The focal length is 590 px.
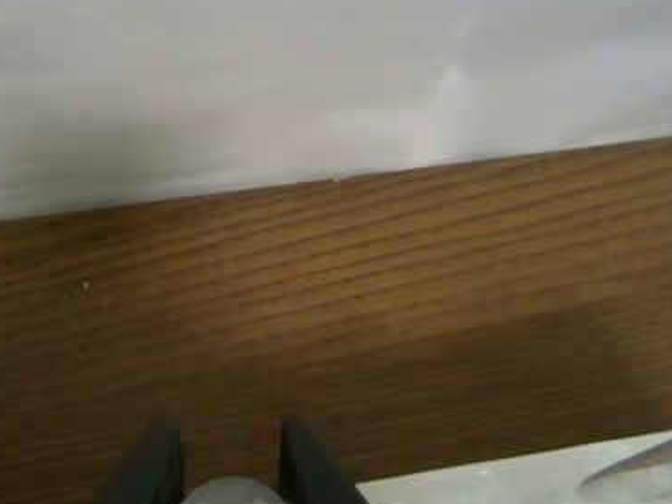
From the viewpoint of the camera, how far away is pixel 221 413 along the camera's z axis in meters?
0.208

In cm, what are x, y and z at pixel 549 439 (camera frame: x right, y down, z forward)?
(7.3, 6.6, 22.6)

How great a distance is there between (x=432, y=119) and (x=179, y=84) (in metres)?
0.109

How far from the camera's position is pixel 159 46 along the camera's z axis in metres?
0.185

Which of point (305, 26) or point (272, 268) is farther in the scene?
point (272, 268)

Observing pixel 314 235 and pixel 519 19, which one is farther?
pixel 314 235

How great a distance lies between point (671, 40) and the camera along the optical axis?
261mm

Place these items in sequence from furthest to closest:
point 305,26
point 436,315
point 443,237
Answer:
point 443,237 > point 436,315 > point 305,26

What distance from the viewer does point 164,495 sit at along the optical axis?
0.073 m

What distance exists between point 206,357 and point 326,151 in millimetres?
101

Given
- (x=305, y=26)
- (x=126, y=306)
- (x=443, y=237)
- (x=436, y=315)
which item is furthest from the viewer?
(x=443, y=237)

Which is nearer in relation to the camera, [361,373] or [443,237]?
[361,373]

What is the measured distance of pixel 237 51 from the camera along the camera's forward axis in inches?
7.77

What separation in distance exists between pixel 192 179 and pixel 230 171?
1.7cm

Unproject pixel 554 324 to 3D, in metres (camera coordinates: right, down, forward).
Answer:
(0.084, 0.028, 0.252)

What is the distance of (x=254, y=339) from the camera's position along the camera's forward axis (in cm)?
22.5

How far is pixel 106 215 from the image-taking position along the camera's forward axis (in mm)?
242

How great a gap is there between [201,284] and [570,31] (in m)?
0.171

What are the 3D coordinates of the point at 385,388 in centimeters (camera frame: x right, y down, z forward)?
(1.7, 5.0, 22.3)

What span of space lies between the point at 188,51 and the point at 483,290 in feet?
0.490

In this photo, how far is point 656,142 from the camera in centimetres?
31.9

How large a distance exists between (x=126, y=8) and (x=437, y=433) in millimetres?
177

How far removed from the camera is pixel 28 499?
0.181 meters
